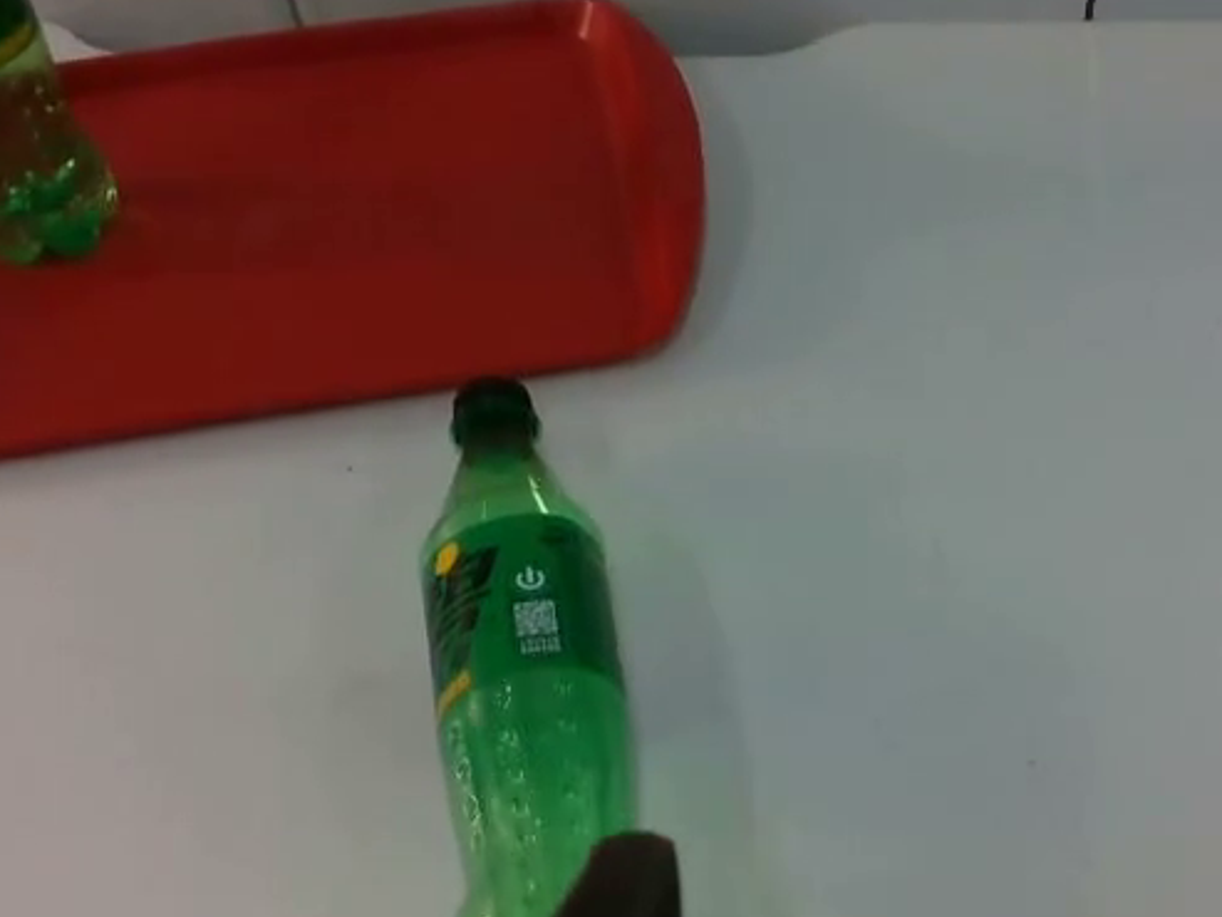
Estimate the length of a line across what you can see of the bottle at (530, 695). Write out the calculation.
True span ≈ 5.5 cm
Edge pixels: (436, 703), (624, 689)
Apparent span = √((624 − 436)² + (703 − 689)²) = 189 px
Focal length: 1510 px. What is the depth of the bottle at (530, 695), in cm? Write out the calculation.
Distance from the camera = focal length × true span ÷ apparent span = 1510 × 5.5 ÷ 189 = 43.9 cm
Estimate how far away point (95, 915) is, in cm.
46.4
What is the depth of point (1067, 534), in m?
0.535
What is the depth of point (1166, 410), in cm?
56.9
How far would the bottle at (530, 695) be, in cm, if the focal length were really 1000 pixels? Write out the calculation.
Distance from the camera = focal length × true span ÷ apparent span = 1000 × 5.5 ÷ 189 = 29.1 cm
